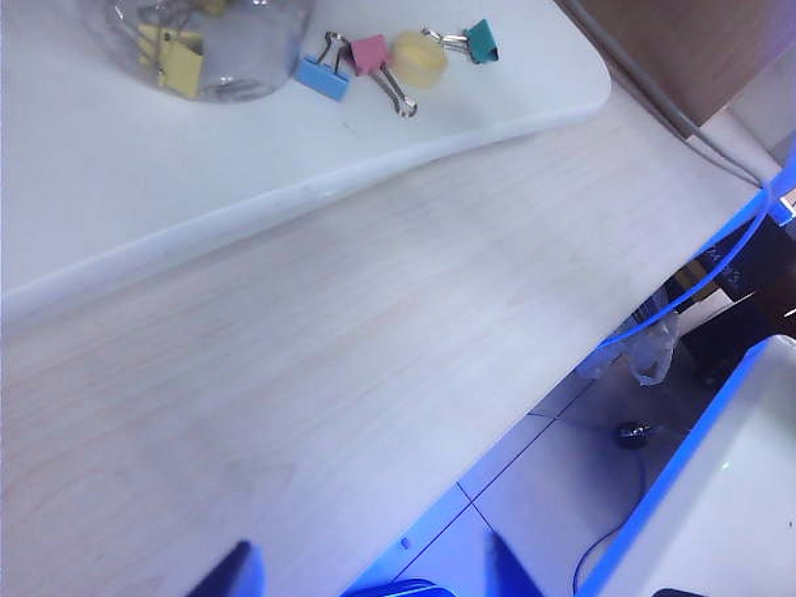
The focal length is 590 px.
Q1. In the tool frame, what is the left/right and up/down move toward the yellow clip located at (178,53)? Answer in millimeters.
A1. Left 104 millimeters; up 53 millimeters.

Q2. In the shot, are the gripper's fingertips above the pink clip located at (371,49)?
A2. No.

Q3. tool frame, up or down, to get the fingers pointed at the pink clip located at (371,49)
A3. Up.

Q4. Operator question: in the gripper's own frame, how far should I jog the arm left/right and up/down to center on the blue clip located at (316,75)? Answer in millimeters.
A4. Left 51 millimeters; up 40 millimeters.

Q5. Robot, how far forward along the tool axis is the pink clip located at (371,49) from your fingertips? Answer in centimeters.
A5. 29 centimeters.

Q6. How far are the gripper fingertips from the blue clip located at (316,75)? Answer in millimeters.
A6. 266 millimeters.

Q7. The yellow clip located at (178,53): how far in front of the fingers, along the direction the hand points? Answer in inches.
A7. 9 inches.

